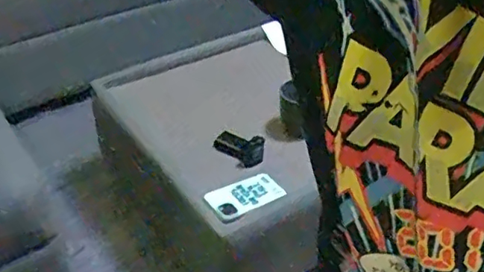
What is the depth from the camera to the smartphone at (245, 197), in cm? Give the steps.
Opposite edges: (214, 211), (275, 181)
Physical span across the view ≈ 12.7 cm
Span in the image = √((275 - 214)² + (211 - 181)²) = 68 px
Focal length ≈ 550 px
Distance from the camera = focal length × physical span / span in the image = 550 × 12.7 / 68 = 102.7 cm
